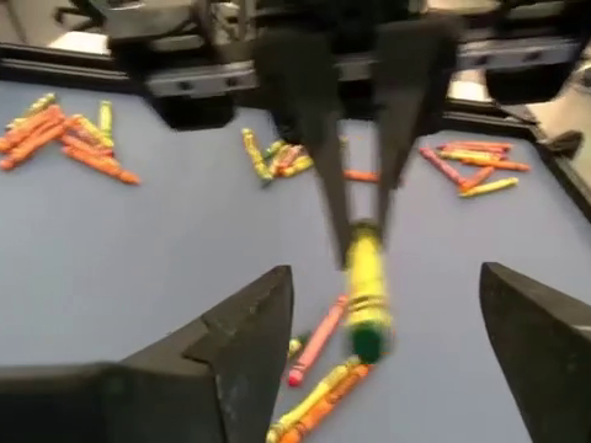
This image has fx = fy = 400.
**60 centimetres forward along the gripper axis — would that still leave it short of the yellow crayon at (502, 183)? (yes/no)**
no

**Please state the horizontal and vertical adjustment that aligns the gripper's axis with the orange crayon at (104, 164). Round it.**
To line the gripper up with the orange crayon at (104, 164) in its own frame, it should move 25 centimetres left and 3 centimetres down.

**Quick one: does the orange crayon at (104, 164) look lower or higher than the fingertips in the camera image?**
In the camera image, the orange crayon at (104, 164) appears higher than the fingertips.

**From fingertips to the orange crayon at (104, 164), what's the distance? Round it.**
That's about 38 centimetres.

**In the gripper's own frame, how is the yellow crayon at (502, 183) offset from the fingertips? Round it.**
Shift 17 centimetres right, 7 centimetres down and 36 centimetres forward.

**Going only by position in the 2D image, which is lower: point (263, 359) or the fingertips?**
Point (263, 359) is lower in the 2D image.

